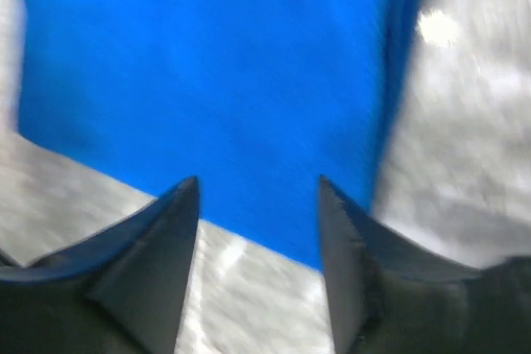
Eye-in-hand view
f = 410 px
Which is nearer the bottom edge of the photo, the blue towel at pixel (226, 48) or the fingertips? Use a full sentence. The fingertips are closer to the bottom edge than the blue towel at pixel (226, 48).
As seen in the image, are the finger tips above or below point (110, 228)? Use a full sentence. The finger tips appear above point (110, 228) in the image.
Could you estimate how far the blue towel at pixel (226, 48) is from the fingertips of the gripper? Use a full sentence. Right now, the blue towel is 10 cm from the gripper tips.
